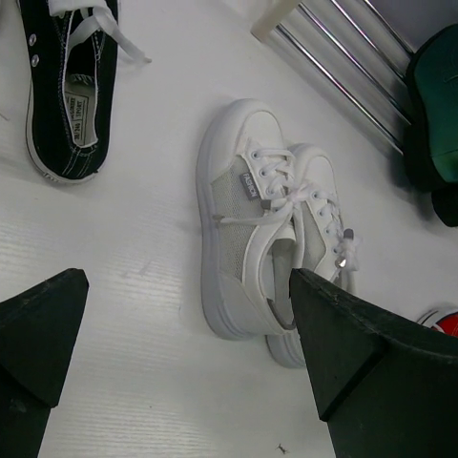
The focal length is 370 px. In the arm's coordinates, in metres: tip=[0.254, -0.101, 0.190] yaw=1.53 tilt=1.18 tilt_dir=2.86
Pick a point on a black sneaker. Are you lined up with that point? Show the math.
Black sneaker: at (72, 43)
Spot straight below the gripper: (84, 298)
Error right in the image ≈ -0.034 m
Error up in the image ≈ 0.181 m
Image right, in the arm's axes = (cos(yaw), sin(yaw)) = (cos(1.53), sin(1.53)) = (0.041, 0.999)
Image up, in the arm's axes = (-sin(yaw), cos(yaw)) = (-0.999, 0.041)
Move = error right · image right + error up · image up = -0.034 · (0.041, 0.999) + 0.181 · (-0.999, 0.041) = (-0.182, -0.027) m
New position = tip + move = (0.254, -0.101) + (-0.182, -0.027) = (0.072, -0.128) m
Distance to move = √((-0.182)² + (-0.027)²) = 0.184 m
Lined up (within 0.02 m)? 0.184 ≥ 0.02, so no
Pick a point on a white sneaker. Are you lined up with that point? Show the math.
White sneaker: at (325, 247)
Spot straight below the gripper: (84, 298)
Error right in the image ≈ 0.201 m
Error up in the image ≈ 0.047 m
Image right, in the arm's axes = (cos(yaw), sin(yaw)) = (cos(1.53), sin(1.53)) = (0.041, 0.999)
Image up, in the arm's axes = (-sin(yaw), cos(yaw)) = (-0.999, 0.041)
Move = error right · image right + error up · image up = 0.201 · (0.041, 0.999) + 0.047 · (-0.999, 0.041) = (-0.039, 0.203) m
New position = tip + move = (0.254, -0.101) + (-0.039, 0.203) = (0.215, 0.102) m
Distance to move = √((-0.039)² + 0.203²) = 0.207 m
Lined up (within 0.02 m)? 0.207 ≥ 0.02, so no
